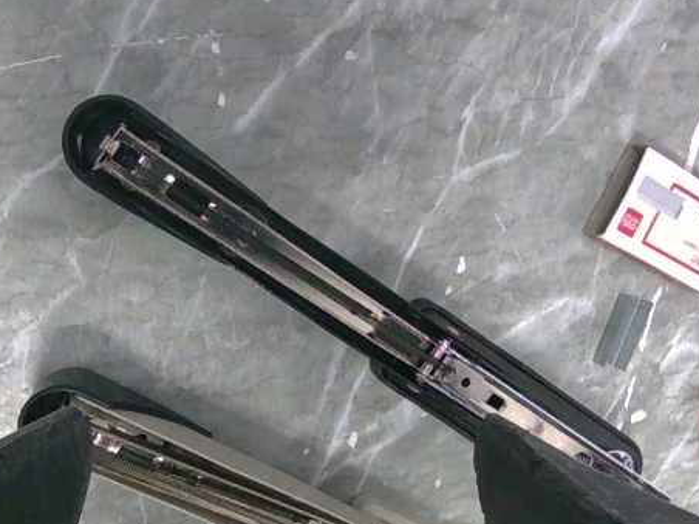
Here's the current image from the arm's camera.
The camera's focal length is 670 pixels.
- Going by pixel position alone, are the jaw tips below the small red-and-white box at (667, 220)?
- Yes.
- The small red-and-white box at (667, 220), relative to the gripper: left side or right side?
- Right.
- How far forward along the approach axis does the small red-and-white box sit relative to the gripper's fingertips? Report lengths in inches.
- 5.1 inches.
